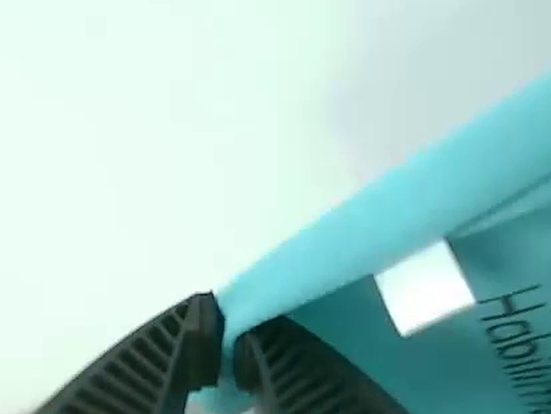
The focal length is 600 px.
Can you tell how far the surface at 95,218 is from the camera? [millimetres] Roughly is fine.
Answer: approx. 402 mm
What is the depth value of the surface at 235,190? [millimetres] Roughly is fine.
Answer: approx. 404 mm
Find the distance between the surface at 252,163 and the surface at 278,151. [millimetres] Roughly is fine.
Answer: approx. 19 mm
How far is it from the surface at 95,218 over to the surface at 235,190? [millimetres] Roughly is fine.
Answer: approx. 96 mm
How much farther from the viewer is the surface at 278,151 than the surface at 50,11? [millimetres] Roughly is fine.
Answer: approx. 65 mm
